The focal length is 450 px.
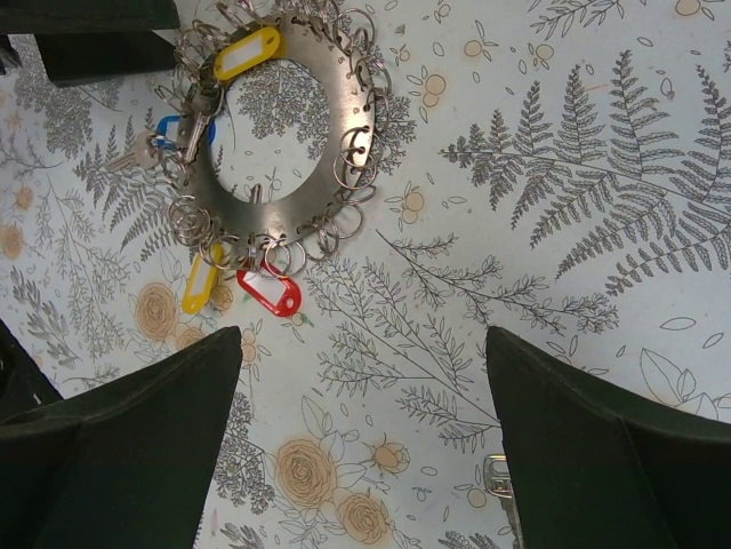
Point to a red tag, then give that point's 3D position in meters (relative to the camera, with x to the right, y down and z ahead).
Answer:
(271,292), at (-0.056, 0.007, 0.265)

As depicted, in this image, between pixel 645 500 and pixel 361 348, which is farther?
pixel 361 348

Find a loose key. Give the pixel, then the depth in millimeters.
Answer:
(499, 478), 213 millimeters

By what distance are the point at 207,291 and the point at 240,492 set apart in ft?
0.41

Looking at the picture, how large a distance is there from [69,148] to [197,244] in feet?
0.51

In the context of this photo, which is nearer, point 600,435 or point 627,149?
point 600,435

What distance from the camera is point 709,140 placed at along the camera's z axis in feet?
0.59

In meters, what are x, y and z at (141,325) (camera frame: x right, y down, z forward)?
(-0.156, 0.032, 0.310)

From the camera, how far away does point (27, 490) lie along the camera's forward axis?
0.06 meters

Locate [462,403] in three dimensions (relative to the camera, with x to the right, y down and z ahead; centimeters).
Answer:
(4.7, 6.1, 22.1)

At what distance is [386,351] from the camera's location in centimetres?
23.7

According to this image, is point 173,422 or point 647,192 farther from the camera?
point 647,192

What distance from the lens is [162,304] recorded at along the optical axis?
11.87 inches

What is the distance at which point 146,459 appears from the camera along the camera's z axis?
0.283 feet

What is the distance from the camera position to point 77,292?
0.34 metres

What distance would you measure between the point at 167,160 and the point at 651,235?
0.28 meters

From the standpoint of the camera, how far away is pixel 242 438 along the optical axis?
0.27 meters

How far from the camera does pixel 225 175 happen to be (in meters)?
0.28

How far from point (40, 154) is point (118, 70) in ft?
0.43

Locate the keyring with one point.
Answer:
[348,93]
